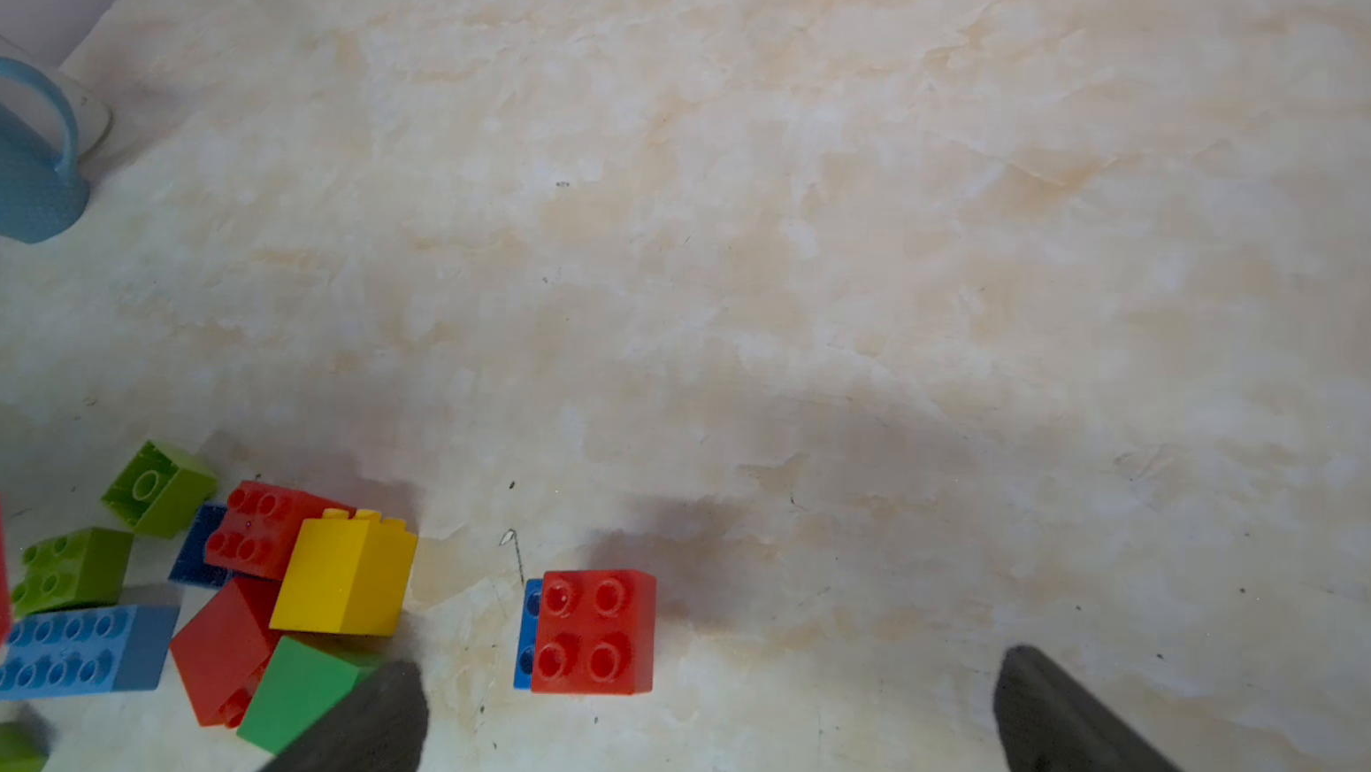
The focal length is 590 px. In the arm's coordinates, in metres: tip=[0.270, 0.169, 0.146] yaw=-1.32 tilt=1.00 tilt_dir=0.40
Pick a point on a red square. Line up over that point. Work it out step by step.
Red square: at (600, 605)
Spot straight below the gripper: (797, 705)
Gap right in the picture: about -0.052 m
Gap up in the picture: about 0.024 m
Picture right, in the arm's axes = (cos(yaw), sin(yaw)) = (cos(-1.32), sin(-1.32)) = (0.248, -0.969)
Picture up, in the arm's axes = (-sin(yaw), cos(yaw)) = (0.969, 0.248)
Move = gap right * picture right + gap up * picture up = -0.052 * (0.248, -0.969) + 0.024 * (0.969, 0.248) = (0.010, 0.056) m
Goal = tip + move = (0.270, 0.169) + (0.010, 0.056) = (0.280, 0.225) m
Distance to move = sqrt(0.010^2 + 0.056^2) = 0.057 m
Lined up before moving (within 0.02 m)? 0.057 >= 0.02, so no
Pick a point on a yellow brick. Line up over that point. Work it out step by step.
Yellow brick: at (352, 560)
Spot straight below the gripper: (797, 705)
Gap right in the picture: about -0.166 m
Gap up in the picture: about 0.045 m
Picture right, in the arm's axes = (cos(yaw), sin(yaw)) = (cos(-1.32), sin(-1.32)) = (0.248, -0.969)
Picture up, in the arm's axes = (-sin(yaw), cos(yaw)) = (0.969, 0.248)
Move = gap right * picture right + gap up * picture up = -0.166 * (0.248, -0.969) + 0.045 * (0.969, 0.248) = (0.002, 0.172) m
Goal = tip + move = (0.270, 0.169) + (0.002, 0.172) = (0.272, 0.341) m
Distance to move = sqrt(0.002^2 + 0.172^2) = 0.172 m
Lined up before moving (within 0.02 m)? 0.172 >= 0.02, so no
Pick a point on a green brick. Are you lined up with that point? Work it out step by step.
Green brick: at (163, 487)
Spot straight below the gripper: (797, 705)
Gap right in the picture: about -0.289 m
Gap up in the picture: about 0.081 m
Picture right, in the arm's axes = (cos(yaw), sin(yaw)) = (cos(-1.32), sin(-1.32)) = (0.248, -0.969)
Picture up, in the arm's axes = (-sin(yaw), cos(yaw)) = (0.969, 0.248)
Move = gap right * picture right + gap up * picture up = -0.289 * (0.248, -0.969) + 0.081 * (0.969, 0.248) = (0.007, 0.300) m
Goal = tip + move = (0.270, 0.169) + (0.007, 0.300) = (0.277, 0.469) m
Distance to move = sqrt(0.007^2 + 0.300^2) = 0.300 m
Lined up (within 0.02 m)? 0.300 >= 0.02, so no
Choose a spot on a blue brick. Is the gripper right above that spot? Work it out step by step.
Blue brick: at (74, 652)
Spot straight below the gripper: (797, 705)
Gap right in the picture: about -0.302 m
Gap up in the picture: about 0.015 m
Picture right, in the arm's axes = (cos(yaw), sin(yaw)) = (cos(-1.32), sin(-1.32)) = (0.248, -0.969)
Picture up, in the arm's axes = (-sin(yaw), cos(yaw)) = (0.969, 0.248)
Move = gap right * picture right + gap up * picture up = -0.302 * (0.248, -0.969) + 0.015 * (0.969, 0.248) = (-0.060, 0.296) m
Goal = tip + move = (0.270, 0.169) + (-0.060, 0.296) = (0.210, 0.465) m
Distance to move = sqrt((-0.060)^2 + 0.296^2) = 0.302 m
Lined up (within 0.02 m)? 0.302 >= 0.02, so no
